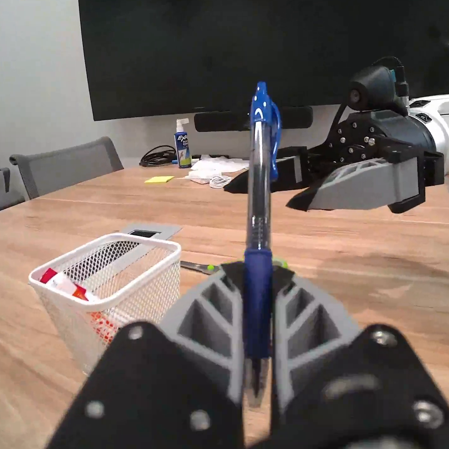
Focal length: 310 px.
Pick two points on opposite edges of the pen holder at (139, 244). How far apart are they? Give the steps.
True size ≈ 11.8 cm
Edge pixels: (55, 325), (181, 249)
Apparent size = sqrt((181 - 55)^2 + (325 - 249)^2) = 147 px
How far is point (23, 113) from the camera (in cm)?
170.7
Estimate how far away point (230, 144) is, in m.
1.348
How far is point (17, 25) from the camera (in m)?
1.544
